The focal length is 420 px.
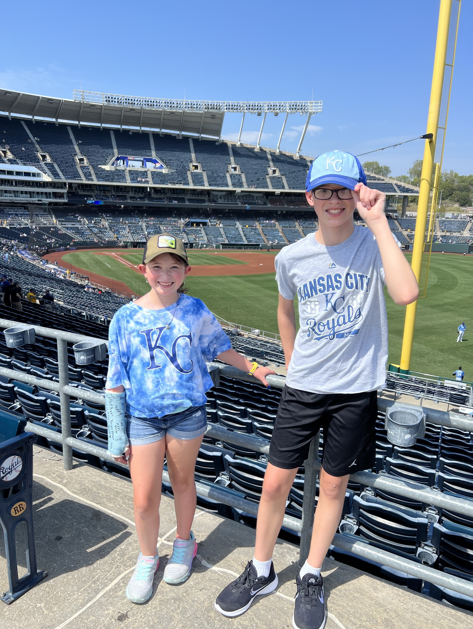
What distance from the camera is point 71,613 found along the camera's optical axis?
2527mm

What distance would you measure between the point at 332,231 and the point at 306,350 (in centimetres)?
70

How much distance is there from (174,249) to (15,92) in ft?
253

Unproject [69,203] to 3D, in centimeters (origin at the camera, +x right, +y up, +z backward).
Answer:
(-2681, 1780, -6831)

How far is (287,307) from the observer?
8.96 ft

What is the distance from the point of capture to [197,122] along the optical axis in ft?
259

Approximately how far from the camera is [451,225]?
259 feet

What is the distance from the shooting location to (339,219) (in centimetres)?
235

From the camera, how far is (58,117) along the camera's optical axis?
239 ft

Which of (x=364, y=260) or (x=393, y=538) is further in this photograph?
(x=393, y=538)

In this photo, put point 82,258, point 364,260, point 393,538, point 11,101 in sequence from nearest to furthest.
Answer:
1. point 364,260
2. point 393,538
3. point 82,258
4. point 11,101

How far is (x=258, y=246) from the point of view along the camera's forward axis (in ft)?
212

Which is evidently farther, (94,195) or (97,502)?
(94,195)

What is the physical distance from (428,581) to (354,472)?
1.04m

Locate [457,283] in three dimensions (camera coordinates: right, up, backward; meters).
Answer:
(19.56, 2.74, -37.53)

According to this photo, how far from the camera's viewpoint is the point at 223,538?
3207mm

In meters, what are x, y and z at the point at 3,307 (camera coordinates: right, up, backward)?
(-7.83, 0.22, -14.27)

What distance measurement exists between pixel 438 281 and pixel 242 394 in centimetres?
3369

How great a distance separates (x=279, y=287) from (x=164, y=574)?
2028 millimetres

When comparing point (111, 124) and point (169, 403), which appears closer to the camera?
point (169, 403)

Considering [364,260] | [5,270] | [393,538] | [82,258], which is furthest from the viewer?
[82,258]

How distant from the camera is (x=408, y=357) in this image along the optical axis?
13.2 metres

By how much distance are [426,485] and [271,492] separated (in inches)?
146
